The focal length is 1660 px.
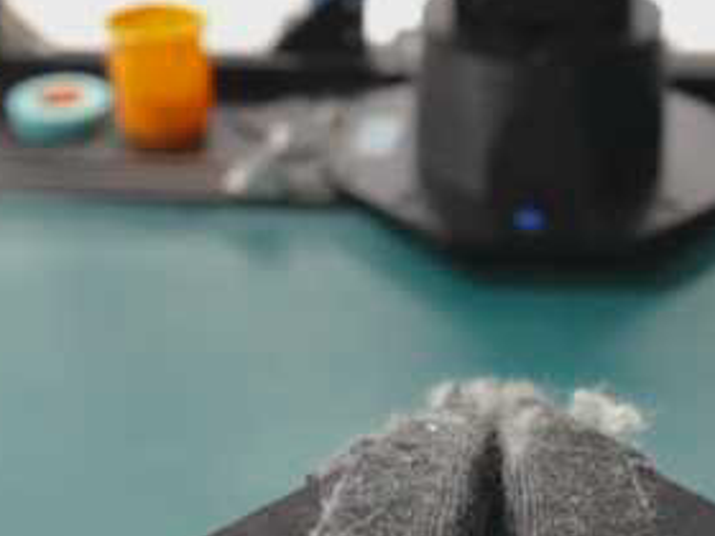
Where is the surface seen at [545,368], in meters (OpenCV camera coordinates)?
(0.082, 0.044, 0.722)

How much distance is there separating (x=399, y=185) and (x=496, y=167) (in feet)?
0.190

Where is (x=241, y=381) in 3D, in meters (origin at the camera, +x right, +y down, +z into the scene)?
(-0.050, 0.049, 0.718)

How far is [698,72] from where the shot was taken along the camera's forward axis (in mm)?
1005

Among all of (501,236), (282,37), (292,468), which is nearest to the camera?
(292,468)

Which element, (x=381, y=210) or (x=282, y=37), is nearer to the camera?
(x=381, y=210)

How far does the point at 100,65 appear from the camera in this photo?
3.391ft

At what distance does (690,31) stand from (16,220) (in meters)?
0.475

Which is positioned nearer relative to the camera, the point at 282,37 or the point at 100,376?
the point at 100,376

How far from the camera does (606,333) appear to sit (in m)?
0.749

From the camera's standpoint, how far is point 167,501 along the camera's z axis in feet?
2.095

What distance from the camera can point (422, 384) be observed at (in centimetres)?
71.3

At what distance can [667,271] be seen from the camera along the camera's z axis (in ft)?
2.634

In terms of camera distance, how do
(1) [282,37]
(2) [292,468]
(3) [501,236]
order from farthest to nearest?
1. (1) [282,37]
2. (3) [501,236]
3. (2) [292,468]

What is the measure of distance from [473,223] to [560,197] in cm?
4.8

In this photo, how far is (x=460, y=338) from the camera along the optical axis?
747mm

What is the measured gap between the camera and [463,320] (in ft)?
2.497

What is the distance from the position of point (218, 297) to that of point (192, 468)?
142 mm

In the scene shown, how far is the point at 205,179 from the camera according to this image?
901 millimetres

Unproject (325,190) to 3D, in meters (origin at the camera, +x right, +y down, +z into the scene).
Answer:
(-0.016, -0.041, 0.883)

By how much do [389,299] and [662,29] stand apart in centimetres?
20.3

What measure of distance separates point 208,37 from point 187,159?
0.200m

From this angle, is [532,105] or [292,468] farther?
[532,105]
